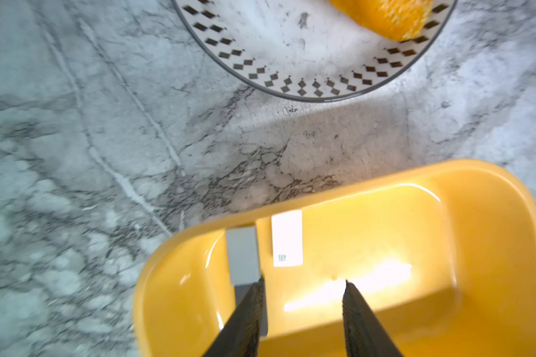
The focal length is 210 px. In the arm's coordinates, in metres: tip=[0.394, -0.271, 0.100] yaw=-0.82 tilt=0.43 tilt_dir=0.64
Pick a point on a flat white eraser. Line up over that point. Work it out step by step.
Flat white eraser: pixel (286, 237)
Where the gripper would land: (294, 238)
Offset right in the picture ≈ -0.006 m
Offset up in the picture ≈ 0.002 m
Picture right, in the arm's axes = (cos(yaw), sin(yaw)) = (cos(-0.82), sin(-0.82)) = (0.682, -0.731)
Picture up, in the arm's axes = (-sin(yaw), cos(yaw)) = (0.731, 0.682)
Move = offset right × picture right + offset up × picture up = -0.006 × (0.682, -0.731) + 0.002 × (0.731, 0.682) = (-0.003, 0.006) m
Goal = tip + move = (0.394, -0.271) + (-0.003, 0.006) = (0.391, -0.265) m
Length of the move = √((-0.003)² + 0.006²) = 0.007 m
Lined up to begin with (within 0.02 m)? 0.007 < 0.02, so yes
